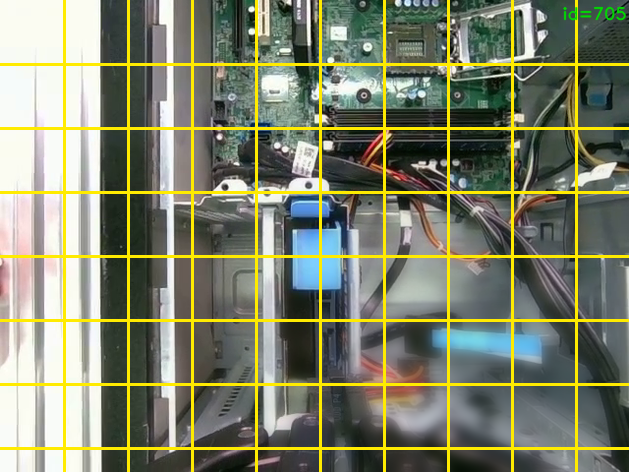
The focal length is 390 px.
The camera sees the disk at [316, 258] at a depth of 167 millimeters.
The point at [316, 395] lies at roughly 137 millimeters from the camera.
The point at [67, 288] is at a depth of 324 millimeters.
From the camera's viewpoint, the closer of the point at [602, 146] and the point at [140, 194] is the point at [140, 194].
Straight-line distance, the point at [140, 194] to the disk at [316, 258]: 75 millimeters.
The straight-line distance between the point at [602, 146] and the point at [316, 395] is 326 millimeters.
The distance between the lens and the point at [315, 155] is 232 millimeters.
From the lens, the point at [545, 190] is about 294 millimeters away.
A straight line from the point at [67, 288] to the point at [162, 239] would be 225 millimeters long.
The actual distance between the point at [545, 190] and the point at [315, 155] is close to 186 millimeters.
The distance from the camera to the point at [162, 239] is 157 millimeters.
